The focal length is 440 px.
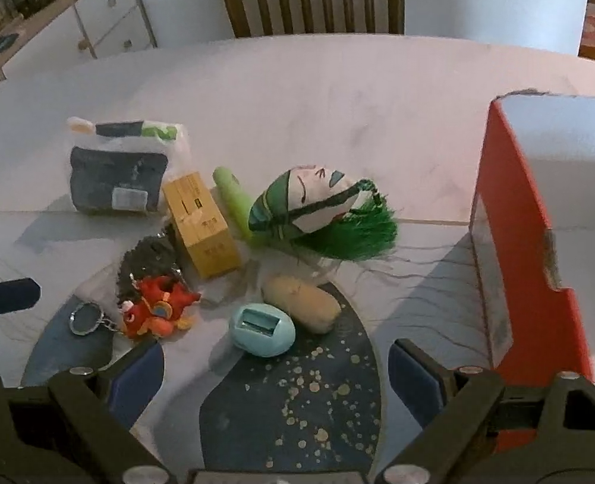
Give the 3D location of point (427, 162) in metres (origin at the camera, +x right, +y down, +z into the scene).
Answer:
(0.102, -0.062, 0.338)

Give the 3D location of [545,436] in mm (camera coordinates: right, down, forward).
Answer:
(42, 32, 62)

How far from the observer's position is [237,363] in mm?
256

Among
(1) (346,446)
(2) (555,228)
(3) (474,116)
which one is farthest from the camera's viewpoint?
(3) (474,116)

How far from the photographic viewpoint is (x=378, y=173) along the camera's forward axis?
0.337 metres

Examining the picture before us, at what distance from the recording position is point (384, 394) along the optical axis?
23.2cm

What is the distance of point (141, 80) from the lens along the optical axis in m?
0.504

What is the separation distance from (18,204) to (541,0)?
116.3cm

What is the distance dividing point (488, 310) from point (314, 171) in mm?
133

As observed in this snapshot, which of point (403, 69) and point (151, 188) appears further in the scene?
point (403, 69)

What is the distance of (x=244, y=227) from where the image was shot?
0.988ft

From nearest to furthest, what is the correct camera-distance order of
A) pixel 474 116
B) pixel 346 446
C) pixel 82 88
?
pixel 346 446 < pixel 474 116 < pixel 82 88

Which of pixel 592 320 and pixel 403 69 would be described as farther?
pixel 403 69

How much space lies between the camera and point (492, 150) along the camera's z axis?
0.223 m

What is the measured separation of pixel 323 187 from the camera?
26.7cm

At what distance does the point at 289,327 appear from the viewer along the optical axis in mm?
250

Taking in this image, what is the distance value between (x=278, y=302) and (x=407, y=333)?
0.260 ft

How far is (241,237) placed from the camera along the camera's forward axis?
0.313 m

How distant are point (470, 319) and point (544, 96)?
0.137m

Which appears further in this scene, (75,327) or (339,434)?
(75,327)

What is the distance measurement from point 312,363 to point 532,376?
0.411 feet

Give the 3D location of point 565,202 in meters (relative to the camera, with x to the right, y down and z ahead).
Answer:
(0.180, -0.026, 0.261)

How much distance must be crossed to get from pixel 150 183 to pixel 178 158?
0.028 m
